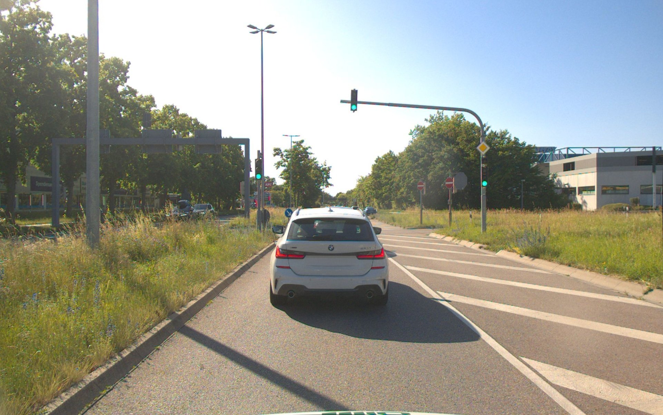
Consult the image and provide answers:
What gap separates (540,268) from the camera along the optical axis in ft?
46.2

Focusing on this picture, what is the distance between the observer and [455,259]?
53.2 feet

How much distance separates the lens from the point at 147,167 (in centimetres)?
7088

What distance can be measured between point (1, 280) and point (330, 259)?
3.92 metres

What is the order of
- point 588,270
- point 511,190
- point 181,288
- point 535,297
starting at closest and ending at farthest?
1. point 181,288
2. point 535,297
3. point 588,270
4. point 511,190

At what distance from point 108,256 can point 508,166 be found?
234 feet

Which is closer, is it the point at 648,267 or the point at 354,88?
the point at 648,267

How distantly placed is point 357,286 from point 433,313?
1.25m

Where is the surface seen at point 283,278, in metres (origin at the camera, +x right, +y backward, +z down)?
(-0.65, -7.61, 0.93)

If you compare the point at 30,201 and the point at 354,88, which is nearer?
the point at 354,88

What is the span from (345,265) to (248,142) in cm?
3243

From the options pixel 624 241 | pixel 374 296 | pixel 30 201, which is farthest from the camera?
pixel 30 201

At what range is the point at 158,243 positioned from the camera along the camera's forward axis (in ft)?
40.6

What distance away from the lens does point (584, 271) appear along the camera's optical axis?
496 inches

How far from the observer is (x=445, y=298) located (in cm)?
917

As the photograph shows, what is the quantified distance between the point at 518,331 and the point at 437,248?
13.4m

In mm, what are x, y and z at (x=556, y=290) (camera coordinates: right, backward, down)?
(4212, -10433, 1476)

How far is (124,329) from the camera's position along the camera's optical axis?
5.91 metres

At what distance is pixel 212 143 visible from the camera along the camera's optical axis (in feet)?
128

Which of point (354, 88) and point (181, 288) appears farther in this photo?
point (354, 88)

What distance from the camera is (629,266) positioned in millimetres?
11144

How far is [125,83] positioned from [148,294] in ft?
197

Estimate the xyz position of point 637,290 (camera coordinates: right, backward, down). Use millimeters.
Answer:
(5677, -10284, 1459)
